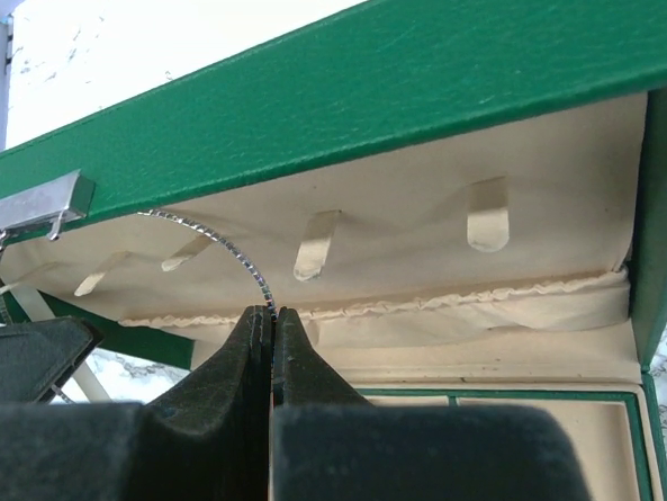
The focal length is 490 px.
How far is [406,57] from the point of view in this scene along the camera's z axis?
0.223ft

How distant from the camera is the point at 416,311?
7.19 inches

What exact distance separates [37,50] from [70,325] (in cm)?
46.3

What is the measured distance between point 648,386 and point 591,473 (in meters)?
0.045

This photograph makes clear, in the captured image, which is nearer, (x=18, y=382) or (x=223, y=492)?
(x=223, y=492)

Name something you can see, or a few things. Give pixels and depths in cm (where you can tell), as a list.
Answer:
- flat metal clasp [36,204]: 9.4 cm
- thin silvery chain necklace [207,234]

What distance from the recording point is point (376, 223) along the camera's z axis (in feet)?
0.436

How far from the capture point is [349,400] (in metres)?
0.079

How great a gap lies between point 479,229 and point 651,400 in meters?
0.134

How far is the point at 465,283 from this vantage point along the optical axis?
167 mm

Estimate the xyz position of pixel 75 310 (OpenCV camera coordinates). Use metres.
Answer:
(-0.121, 0.028, 0.218)

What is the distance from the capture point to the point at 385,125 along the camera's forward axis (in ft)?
0.217

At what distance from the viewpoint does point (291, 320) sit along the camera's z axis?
0.128 m

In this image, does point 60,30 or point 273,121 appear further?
point 60,30

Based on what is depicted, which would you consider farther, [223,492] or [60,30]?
[60,30]

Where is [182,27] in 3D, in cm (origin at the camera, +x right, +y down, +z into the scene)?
(-12.7, -18.8, 40.2)

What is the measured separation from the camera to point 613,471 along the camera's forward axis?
199 mm

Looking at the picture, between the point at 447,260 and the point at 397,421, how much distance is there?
0.401 ft
